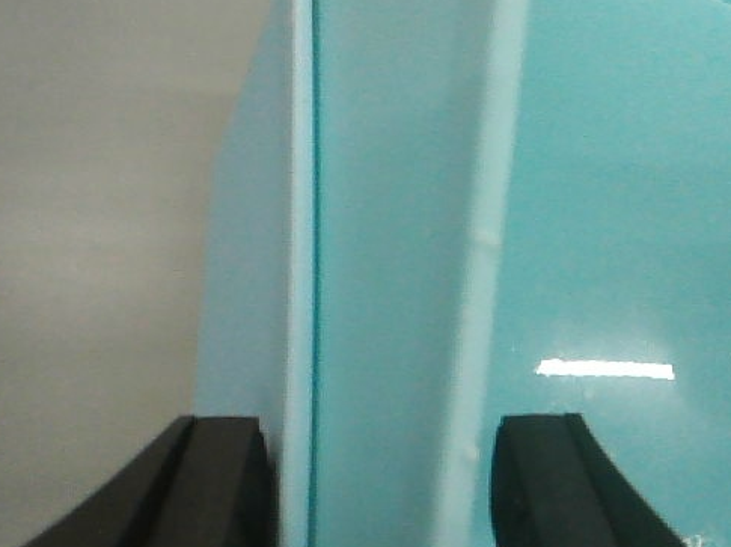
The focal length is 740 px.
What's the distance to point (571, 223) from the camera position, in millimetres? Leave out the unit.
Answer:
223
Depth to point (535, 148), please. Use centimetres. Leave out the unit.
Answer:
22.0
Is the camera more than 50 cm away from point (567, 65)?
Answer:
Nope.
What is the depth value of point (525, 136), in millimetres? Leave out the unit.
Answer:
218
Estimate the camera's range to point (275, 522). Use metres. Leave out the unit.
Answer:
0.103
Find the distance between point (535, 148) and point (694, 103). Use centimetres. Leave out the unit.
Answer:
5.4
